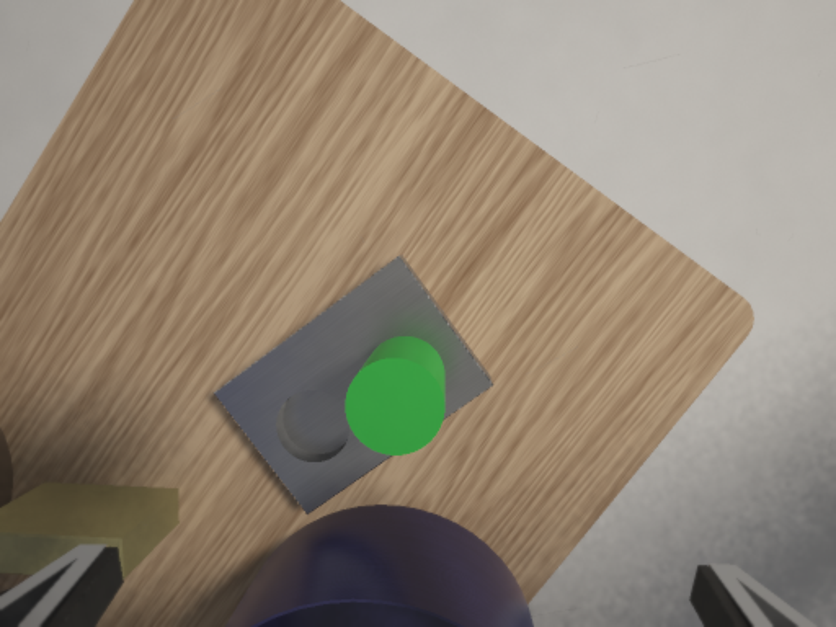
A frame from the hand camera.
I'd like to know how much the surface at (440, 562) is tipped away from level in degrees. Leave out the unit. 89
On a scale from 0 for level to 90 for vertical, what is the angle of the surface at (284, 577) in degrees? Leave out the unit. 89
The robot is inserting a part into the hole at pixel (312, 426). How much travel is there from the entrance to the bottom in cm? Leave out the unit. 0.9
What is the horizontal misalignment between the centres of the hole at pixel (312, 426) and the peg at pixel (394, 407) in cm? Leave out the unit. 4.1
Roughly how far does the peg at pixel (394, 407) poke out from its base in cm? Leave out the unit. 4.3
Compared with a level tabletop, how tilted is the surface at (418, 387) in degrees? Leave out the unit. 0
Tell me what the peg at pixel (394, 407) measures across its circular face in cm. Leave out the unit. 3.0
